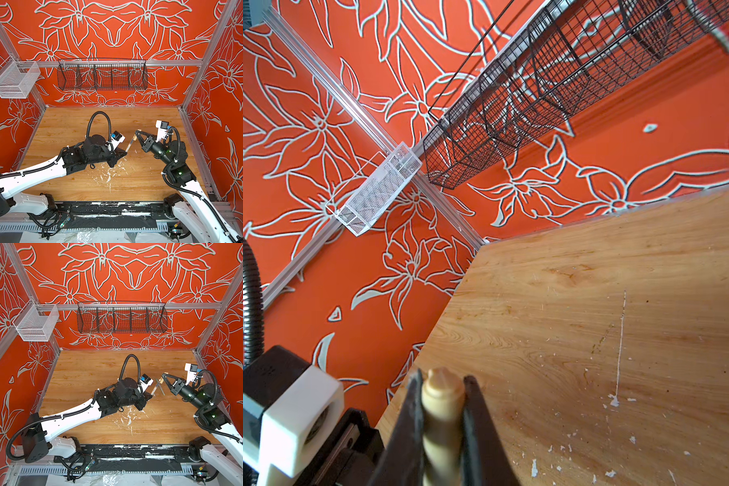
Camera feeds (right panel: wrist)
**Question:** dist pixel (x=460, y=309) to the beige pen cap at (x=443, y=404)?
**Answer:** About 76.4 centimeters, straight-line.

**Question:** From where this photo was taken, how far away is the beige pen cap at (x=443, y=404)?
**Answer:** Depth: 7.6 centimeters.

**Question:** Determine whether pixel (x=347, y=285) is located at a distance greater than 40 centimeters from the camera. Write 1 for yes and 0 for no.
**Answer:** 1

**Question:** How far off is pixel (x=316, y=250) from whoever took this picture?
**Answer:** Estimated at 68.6 centimeters.

